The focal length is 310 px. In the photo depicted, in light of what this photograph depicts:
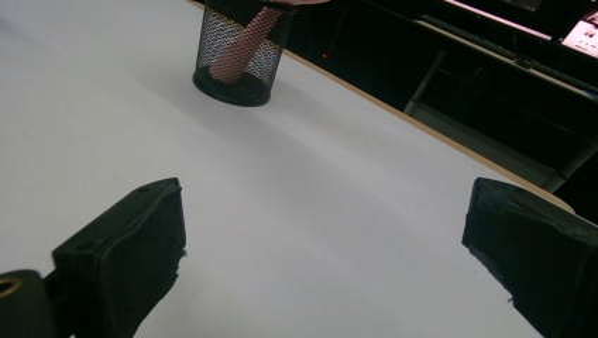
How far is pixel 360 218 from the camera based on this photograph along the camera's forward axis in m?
0.23

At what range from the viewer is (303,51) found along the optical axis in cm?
175.9

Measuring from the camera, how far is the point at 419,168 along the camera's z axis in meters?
0.33

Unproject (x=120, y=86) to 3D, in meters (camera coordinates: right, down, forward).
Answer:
(-0.152, -0.070, 0.261)

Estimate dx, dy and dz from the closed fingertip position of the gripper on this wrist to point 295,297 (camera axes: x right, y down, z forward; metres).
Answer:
(-0.010, 0.060, 0.046)

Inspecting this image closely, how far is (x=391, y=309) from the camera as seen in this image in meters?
0.17

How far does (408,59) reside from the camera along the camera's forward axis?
1657 mm

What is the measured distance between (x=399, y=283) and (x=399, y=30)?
1051mm

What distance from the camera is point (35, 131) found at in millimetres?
187

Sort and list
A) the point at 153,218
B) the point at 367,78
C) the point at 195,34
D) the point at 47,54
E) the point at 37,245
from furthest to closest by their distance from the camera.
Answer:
the point at 367,78 > the point at 195,34 > the point at 47,54 > the point at 37,245 > the point at 153,218

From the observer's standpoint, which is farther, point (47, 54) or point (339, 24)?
point (339, 24)

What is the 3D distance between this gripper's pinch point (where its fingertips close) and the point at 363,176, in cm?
17.2

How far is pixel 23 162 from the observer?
0.17 metres

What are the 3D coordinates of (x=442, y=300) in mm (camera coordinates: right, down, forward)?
(90, 83, 191)

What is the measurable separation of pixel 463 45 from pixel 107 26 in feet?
3.31

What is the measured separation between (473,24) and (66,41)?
63.06 inches

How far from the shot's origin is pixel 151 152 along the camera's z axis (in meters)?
0.21

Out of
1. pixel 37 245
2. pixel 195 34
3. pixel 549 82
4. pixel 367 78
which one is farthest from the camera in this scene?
pixel 367 78

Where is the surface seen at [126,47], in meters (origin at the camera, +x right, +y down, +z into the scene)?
(-0.184, -0.130, 0.326)

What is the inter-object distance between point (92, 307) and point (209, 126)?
0.705ft

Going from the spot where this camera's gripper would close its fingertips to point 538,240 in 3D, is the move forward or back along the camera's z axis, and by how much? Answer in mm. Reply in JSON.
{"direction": "back", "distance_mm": 46}

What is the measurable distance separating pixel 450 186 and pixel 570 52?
4.848 ft

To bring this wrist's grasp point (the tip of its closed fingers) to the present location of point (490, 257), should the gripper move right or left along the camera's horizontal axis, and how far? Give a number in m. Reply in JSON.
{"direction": "right", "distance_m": 0.041}

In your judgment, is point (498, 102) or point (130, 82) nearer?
point (130, 82)

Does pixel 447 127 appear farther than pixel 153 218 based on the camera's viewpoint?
Yes

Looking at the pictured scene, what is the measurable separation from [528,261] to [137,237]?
8.6 cm

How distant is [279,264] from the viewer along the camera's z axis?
17.2 cm
